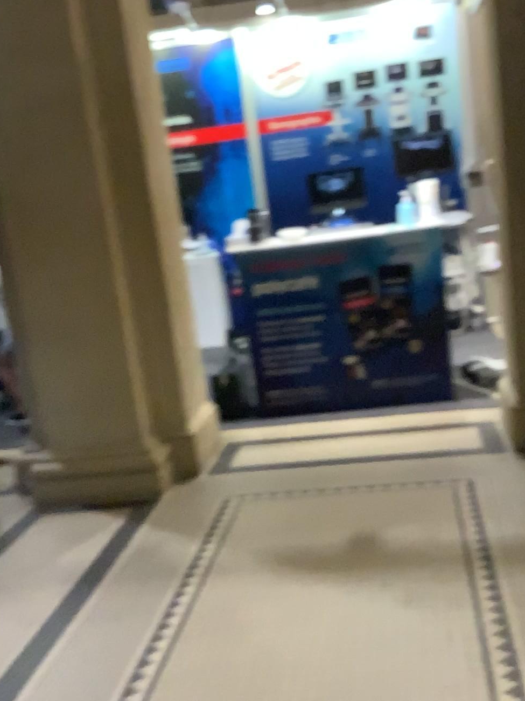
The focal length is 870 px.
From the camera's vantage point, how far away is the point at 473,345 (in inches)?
179

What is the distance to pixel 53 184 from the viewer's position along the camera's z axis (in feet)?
14.1

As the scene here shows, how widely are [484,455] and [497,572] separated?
1.31 m

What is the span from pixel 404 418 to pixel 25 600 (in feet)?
7.38

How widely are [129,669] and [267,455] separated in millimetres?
2024

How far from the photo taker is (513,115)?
4.09 meters

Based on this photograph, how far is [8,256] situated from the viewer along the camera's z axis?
173 inches

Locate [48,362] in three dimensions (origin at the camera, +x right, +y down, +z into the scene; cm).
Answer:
(-107, 6, 442)

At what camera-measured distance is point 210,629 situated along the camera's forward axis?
299 centimetres

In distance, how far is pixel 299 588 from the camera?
3199 mm

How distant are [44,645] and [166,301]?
2.07 meters

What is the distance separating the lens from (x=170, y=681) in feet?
8.83

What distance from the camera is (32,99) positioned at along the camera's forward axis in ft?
14.0

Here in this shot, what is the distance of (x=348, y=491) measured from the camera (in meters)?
4.13

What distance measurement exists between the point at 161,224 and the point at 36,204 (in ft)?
2.08

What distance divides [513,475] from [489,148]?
157 cm

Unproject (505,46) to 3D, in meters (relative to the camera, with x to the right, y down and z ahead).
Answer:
(1.09, -1.36, 3.97)

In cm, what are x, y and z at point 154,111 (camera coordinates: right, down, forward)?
(-55, -122, 454)
